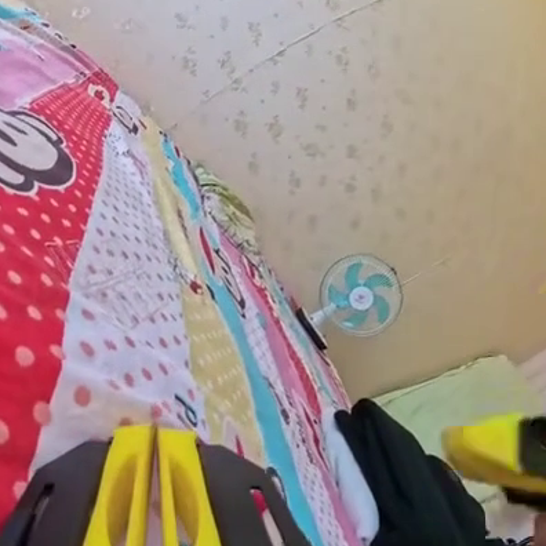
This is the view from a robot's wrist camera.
Need the farther of pixel (270, 218) and pixel (372, 367) from the camera.
A. pixel (372, 367)
B. pixel (270, 218)
Answer: A.
Need the farther of pixel (415, 407) and pixel (222, 366) from the camera.
A. pixel (415, 407)
B. pixel (222, 366)
Answer: A.
Need the farther of pixel (206, 203) and pixel (142, 418) from the camera.
A. pixel (206, 203)
B. pixel (142, 418)
Answer: A.
